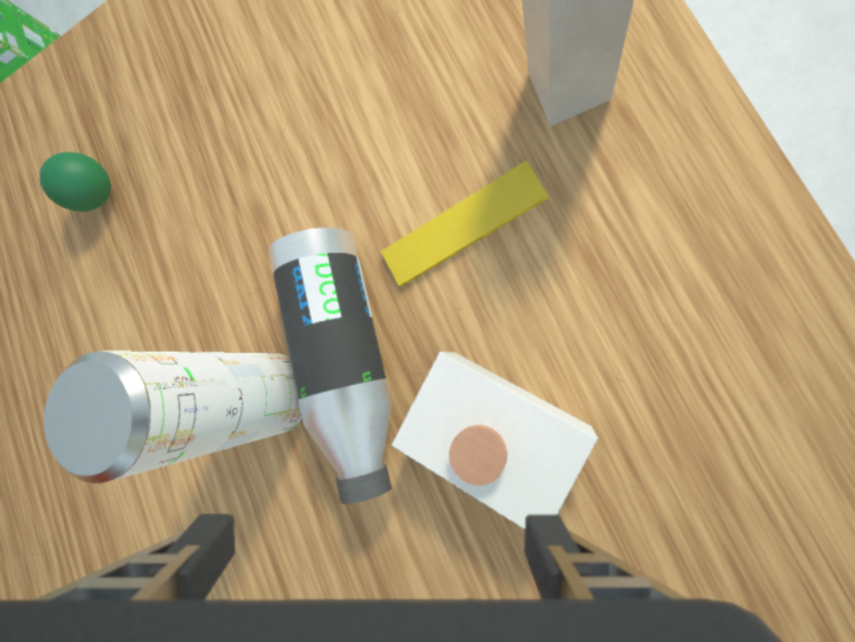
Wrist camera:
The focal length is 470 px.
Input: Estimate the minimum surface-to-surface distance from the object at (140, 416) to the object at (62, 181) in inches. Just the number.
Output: 7
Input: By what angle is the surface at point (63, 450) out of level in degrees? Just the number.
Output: 0
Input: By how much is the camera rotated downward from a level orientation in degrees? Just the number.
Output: 74
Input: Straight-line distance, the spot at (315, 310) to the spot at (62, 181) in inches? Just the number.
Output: 9
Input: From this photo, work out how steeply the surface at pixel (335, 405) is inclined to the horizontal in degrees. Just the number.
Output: 13
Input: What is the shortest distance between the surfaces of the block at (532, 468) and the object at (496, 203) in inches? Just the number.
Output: 2
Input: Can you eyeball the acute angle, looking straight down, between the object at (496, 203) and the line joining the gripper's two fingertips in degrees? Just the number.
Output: 29
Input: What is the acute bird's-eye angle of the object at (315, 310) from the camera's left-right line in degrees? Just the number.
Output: 76
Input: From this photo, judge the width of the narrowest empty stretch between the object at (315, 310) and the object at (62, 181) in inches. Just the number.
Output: 6
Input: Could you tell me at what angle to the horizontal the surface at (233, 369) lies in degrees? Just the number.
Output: 90
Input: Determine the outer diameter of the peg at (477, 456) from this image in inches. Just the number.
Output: 1
